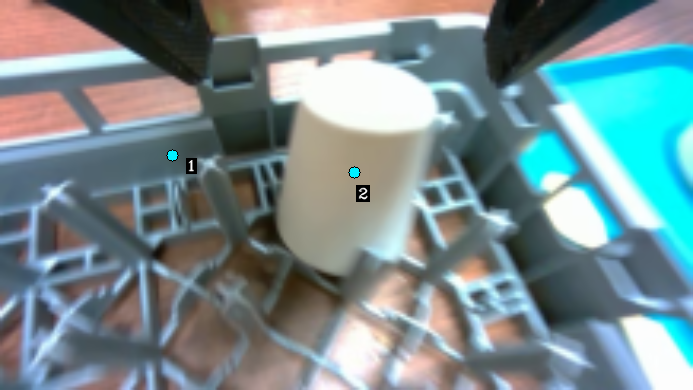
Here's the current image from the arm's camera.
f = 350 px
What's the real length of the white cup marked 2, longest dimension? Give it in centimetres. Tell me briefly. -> It's about 10.1 cm long.
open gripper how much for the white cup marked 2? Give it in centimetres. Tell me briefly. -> Roughly 6.0 cm.
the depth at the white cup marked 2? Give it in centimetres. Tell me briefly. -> It's about 14.3 cm away.
